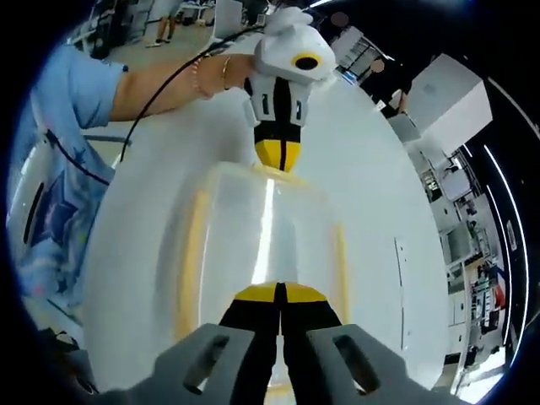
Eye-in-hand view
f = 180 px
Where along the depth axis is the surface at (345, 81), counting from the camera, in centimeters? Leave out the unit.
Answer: 110.8
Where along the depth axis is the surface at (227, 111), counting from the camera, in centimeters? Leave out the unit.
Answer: 29.8
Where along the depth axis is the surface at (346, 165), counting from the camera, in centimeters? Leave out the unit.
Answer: 40.6
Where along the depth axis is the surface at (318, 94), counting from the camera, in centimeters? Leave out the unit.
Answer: 57.9
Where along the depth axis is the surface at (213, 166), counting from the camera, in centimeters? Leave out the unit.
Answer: 23.4
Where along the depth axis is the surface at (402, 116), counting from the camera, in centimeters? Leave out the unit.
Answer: 137.2
